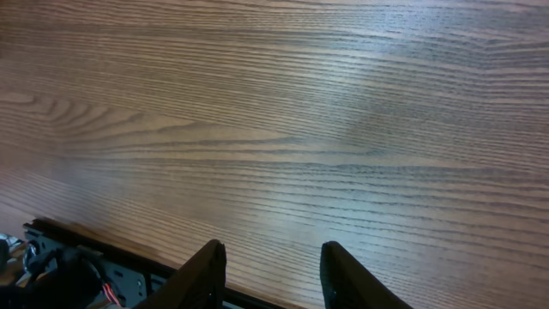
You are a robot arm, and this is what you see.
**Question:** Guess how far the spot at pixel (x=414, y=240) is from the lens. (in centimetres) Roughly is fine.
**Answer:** Maybe 25 cm.

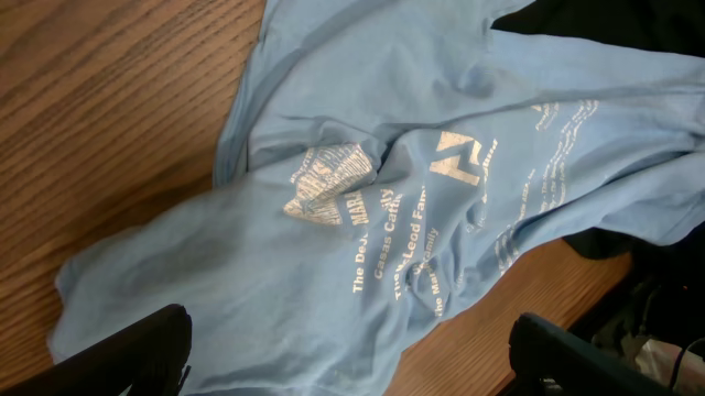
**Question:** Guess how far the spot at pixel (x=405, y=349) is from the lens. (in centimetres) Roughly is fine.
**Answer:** Maybe 34 cm.

